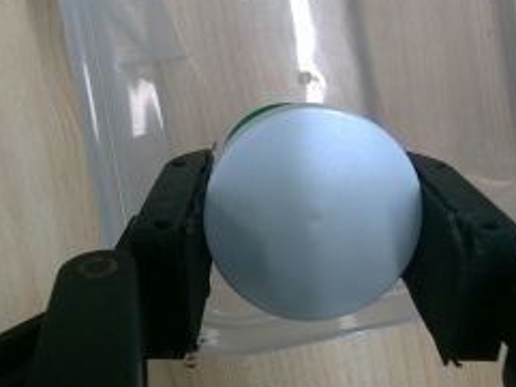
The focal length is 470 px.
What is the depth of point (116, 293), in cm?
6.3
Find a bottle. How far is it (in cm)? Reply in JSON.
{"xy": [313, 212], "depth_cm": 8.4}
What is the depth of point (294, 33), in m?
0.219
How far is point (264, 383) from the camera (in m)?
0.223
